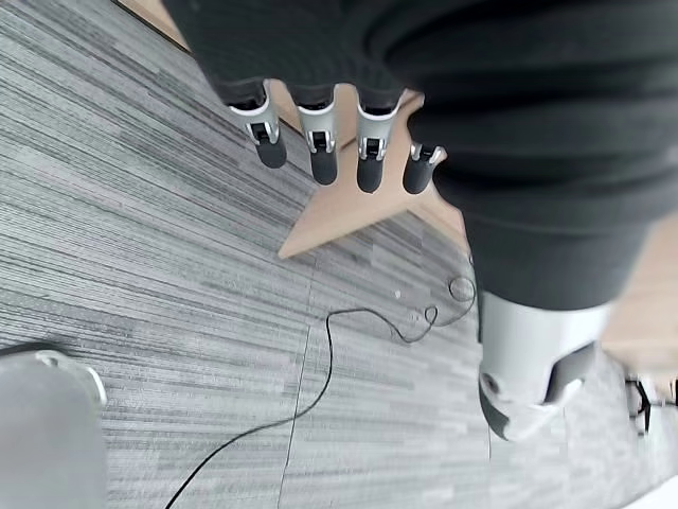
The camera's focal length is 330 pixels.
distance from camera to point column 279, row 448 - 70.7 cm
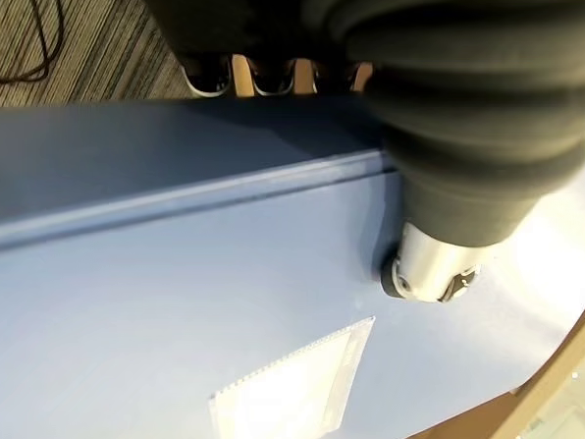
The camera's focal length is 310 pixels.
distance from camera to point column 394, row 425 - 17.7 cm
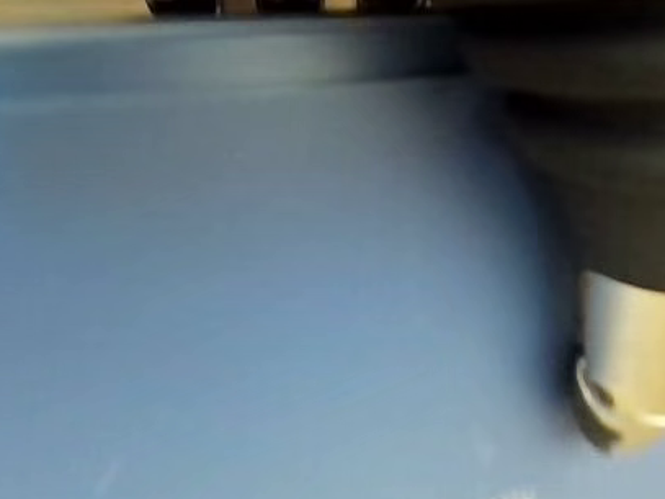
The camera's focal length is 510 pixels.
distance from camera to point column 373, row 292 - 7.8 cm
